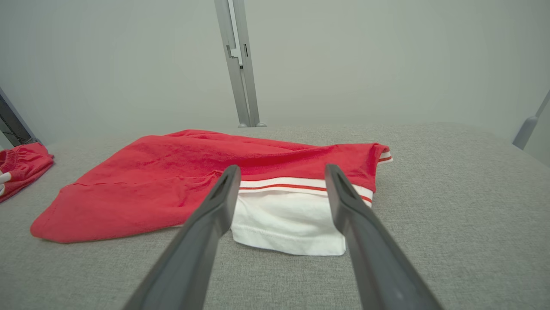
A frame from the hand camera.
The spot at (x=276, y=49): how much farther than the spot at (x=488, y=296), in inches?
18.9

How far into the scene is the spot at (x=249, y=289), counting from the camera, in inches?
7.4

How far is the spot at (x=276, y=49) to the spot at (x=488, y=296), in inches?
26.4

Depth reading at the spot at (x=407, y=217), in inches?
9.2

